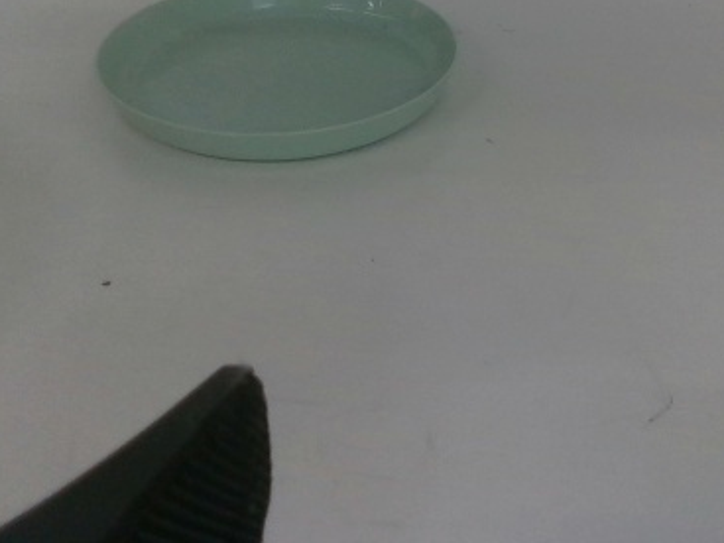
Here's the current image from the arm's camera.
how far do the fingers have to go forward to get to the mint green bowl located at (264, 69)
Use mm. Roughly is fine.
376

